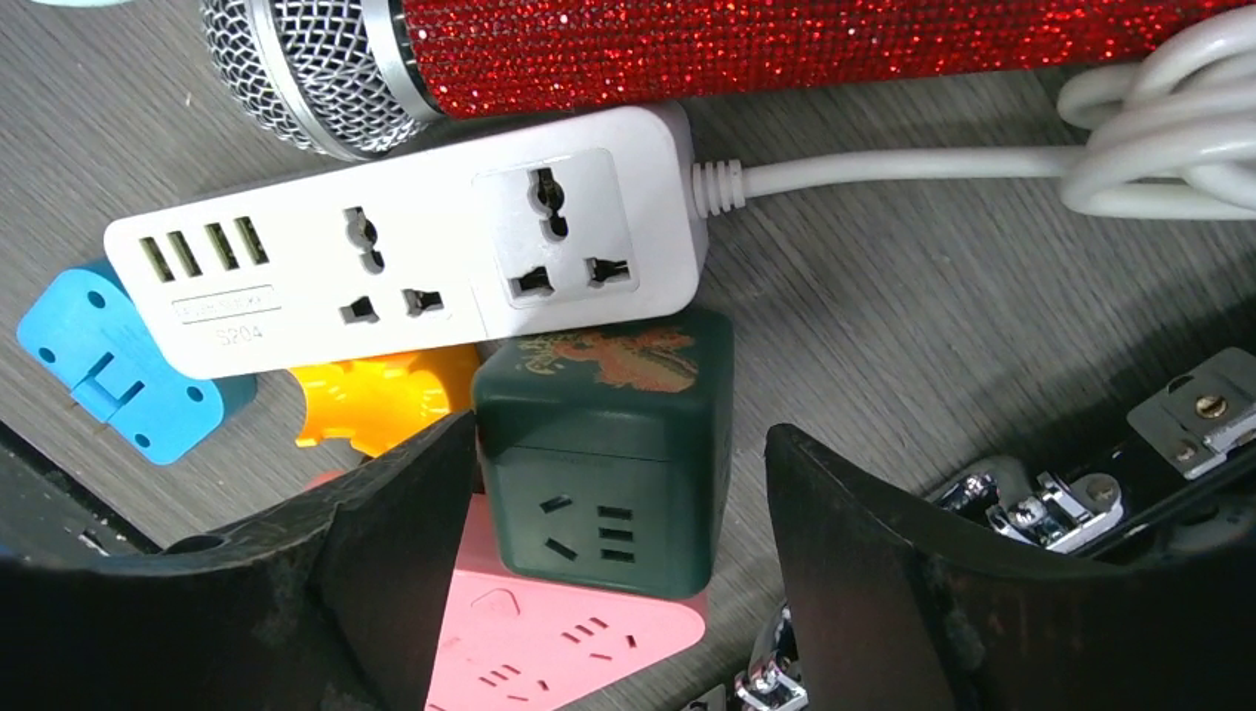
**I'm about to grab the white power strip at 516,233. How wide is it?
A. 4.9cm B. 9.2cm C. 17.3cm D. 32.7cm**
A.

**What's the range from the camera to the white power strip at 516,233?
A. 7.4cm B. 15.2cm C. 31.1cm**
B.

